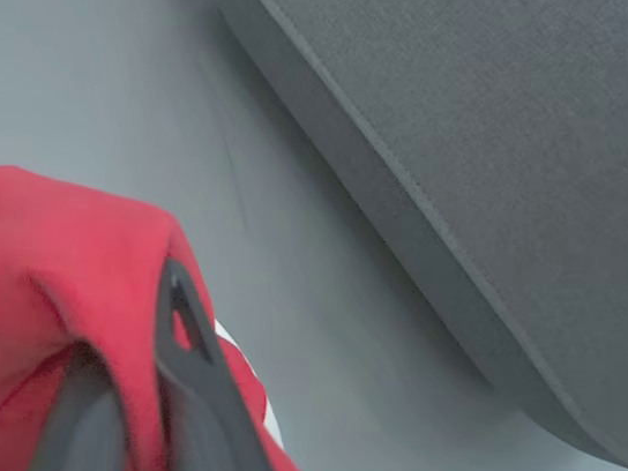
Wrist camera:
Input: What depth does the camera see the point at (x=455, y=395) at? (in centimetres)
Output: Approximately 52.7 centimetres.
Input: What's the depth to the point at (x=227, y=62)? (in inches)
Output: That's 22.5 inches.
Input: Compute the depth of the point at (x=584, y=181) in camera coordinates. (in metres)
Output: Depth: 0.346 metres.
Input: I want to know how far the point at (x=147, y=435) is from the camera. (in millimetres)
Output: 70 millimetres from the camera.
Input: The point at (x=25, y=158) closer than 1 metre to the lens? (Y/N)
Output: Y
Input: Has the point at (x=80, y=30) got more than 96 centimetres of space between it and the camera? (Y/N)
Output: N
